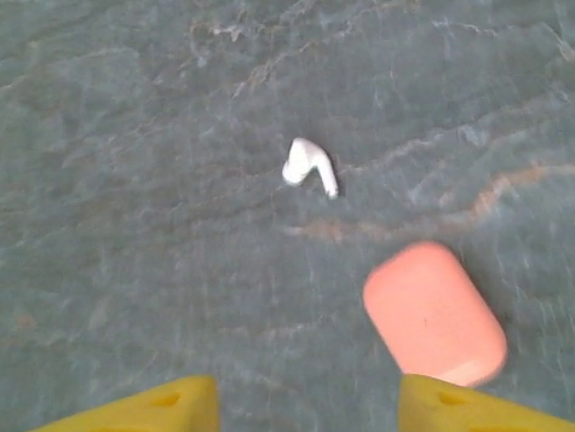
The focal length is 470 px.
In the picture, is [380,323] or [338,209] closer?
[380,323]

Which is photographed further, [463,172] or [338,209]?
[338,209]

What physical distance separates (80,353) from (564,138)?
301 mm

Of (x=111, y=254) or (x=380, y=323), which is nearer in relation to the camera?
(x=380, y=323)

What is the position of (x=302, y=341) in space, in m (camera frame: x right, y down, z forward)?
(0.007, 0.063, 0.236)

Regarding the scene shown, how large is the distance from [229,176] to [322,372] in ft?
0.375

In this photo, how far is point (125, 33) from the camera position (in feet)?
1.005

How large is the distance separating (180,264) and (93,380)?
4.04 inches

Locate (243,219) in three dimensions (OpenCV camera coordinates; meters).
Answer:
(-0.023, 0.002, 0.256)

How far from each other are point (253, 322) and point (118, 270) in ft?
0.335

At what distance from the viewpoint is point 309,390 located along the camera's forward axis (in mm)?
233

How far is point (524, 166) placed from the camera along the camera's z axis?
19.3 cm

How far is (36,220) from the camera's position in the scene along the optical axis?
0.337m

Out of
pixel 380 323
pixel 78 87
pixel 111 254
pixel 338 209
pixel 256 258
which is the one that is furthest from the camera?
pixel 78 87

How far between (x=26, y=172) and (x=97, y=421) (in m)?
0.322

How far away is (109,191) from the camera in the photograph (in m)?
0.305

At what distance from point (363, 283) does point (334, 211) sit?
3.8 cm

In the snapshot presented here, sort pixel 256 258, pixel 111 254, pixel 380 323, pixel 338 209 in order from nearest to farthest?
1. pixel 380 323
2. pixel 338 209
3. pixel 256 258
4. pixel 111 254

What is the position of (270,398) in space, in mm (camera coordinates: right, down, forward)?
(-9, 94, 243)

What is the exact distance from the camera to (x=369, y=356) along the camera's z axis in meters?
0.220

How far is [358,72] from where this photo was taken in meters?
0.230

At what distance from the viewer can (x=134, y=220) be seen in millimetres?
293

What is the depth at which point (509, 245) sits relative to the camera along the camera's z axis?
19.4 centimetres
